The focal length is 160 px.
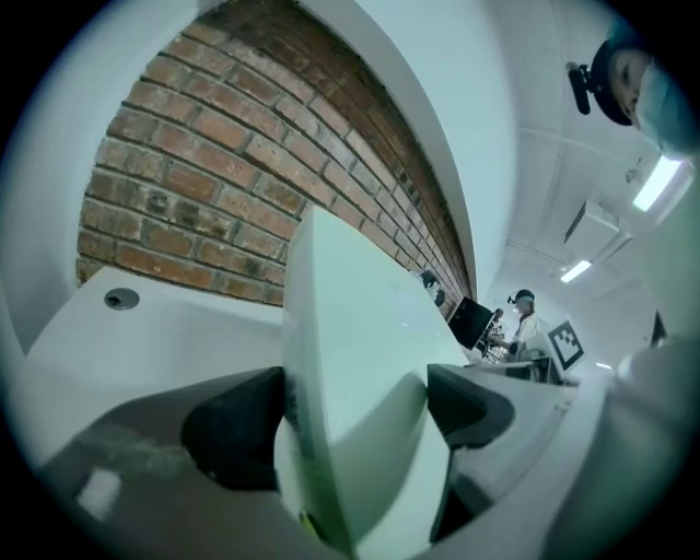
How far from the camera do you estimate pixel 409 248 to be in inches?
28.23

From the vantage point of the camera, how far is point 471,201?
0.62 m

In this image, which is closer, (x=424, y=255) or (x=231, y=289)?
(x=231, y=289)

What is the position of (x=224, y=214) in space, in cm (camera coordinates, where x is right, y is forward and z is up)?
(-26.2, 26.8, 13.5)

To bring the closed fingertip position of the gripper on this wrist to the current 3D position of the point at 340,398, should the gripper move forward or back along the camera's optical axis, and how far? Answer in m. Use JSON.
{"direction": "back", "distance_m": 0.053}

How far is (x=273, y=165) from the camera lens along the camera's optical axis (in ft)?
0.93

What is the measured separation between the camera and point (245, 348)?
11.10 inches

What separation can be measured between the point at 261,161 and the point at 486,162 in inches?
37.13

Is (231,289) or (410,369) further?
(231,289)

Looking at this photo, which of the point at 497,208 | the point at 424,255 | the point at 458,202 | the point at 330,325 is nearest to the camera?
the point at 330,325

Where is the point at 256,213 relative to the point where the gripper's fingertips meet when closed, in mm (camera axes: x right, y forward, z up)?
(-219, 198, 200)

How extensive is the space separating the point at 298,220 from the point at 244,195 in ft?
0.44

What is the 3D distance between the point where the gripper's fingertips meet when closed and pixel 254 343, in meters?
0.30

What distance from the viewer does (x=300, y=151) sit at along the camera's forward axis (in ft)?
0.98

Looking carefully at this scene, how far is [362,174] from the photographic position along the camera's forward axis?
0.42 m

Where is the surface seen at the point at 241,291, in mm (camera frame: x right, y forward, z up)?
(-275, 352, -23)

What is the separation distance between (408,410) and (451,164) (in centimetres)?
66.4

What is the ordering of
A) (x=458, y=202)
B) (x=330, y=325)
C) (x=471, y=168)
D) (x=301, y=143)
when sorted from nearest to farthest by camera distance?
1. (x=330, y=325)
2. (x=301, y=143)
3. (x=471, y=168)
4. (x=458, y=202)

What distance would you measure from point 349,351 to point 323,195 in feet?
1.33

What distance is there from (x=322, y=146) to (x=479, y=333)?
76.83 inches

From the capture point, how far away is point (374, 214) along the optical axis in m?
0.51

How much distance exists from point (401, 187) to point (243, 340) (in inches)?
25.72

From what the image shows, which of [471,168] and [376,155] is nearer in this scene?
[376,155]

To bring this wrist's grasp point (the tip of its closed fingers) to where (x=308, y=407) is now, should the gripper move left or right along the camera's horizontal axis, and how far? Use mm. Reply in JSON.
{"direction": "left", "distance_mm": 26}

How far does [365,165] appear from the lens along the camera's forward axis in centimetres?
41.2

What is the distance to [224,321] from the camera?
0.955 feet

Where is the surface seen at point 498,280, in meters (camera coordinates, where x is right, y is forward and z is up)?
(3.608, 3.366, 0.033)
